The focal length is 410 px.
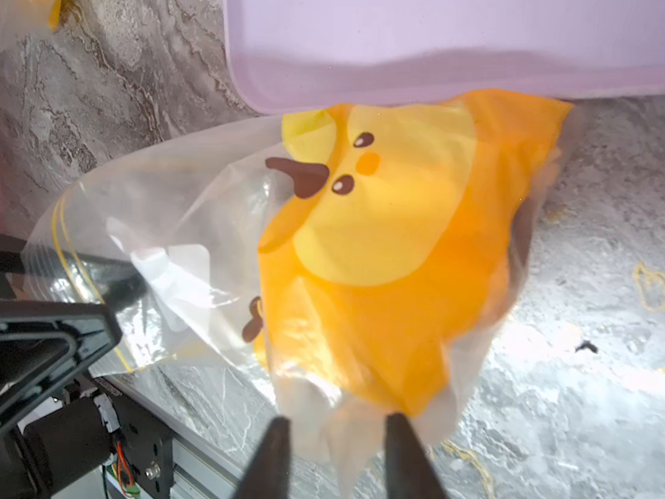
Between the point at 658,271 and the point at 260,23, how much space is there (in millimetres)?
216

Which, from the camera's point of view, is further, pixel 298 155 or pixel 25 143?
pixel 25 143

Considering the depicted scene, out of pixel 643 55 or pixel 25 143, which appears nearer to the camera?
pixel 643 55

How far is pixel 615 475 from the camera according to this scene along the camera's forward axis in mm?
171

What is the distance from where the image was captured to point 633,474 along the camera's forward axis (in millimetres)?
167

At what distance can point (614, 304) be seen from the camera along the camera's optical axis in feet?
0.515

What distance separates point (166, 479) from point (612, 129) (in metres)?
0.408

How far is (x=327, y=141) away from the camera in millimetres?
138

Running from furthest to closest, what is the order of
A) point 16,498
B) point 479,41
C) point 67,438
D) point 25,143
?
point 25,143 > point 67,438 > point 16,498 > point 479,41

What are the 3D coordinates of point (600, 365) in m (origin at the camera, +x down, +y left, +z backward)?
(0.042, -0.106, -0.165)

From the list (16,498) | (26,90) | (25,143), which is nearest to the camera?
(16,498)

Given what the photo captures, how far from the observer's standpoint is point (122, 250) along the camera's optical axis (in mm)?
162

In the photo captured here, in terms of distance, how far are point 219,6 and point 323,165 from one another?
171mm

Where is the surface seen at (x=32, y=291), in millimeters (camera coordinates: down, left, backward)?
(16, 128, -176)

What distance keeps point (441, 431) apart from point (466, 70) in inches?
5.07

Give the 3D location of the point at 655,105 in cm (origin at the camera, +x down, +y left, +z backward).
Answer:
(-4.6, -11.1, -13.5)

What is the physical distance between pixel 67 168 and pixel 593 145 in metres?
0.436

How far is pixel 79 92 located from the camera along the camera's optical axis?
35.4 cm

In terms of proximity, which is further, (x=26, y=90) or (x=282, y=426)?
(x=26, y=90)

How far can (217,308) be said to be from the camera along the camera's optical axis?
15.1 cm

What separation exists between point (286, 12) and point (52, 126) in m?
0.317

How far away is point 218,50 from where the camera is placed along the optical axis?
24.8 cm

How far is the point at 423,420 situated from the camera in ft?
0.337
